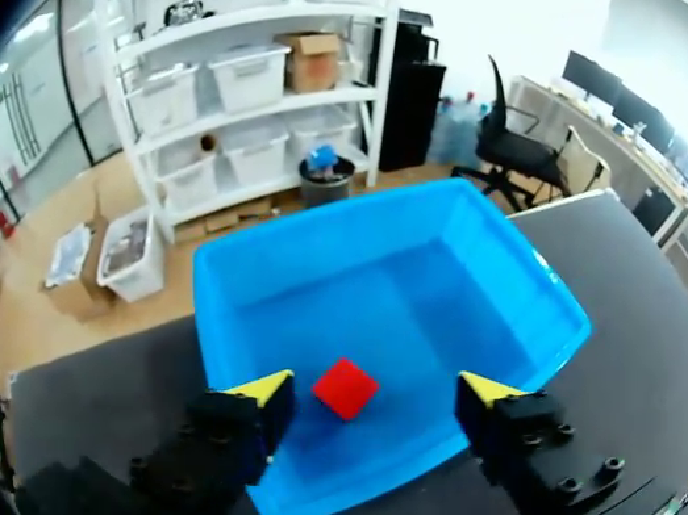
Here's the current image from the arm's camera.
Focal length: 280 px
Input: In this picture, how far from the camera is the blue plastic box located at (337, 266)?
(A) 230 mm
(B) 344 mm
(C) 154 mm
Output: (A) 230 mm
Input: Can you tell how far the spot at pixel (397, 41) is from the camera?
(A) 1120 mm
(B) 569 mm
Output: (A) 1120 mm
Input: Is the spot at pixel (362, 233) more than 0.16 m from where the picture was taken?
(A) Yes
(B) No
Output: (A) Yes
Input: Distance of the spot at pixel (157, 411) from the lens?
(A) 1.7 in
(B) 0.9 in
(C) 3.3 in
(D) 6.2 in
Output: (D) 6.2 in
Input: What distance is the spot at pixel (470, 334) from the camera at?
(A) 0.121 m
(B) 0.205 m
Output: (B) 0.205 m
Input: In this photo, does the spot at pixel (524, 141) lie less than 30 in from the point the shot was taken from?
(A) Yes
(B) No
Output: (B) No
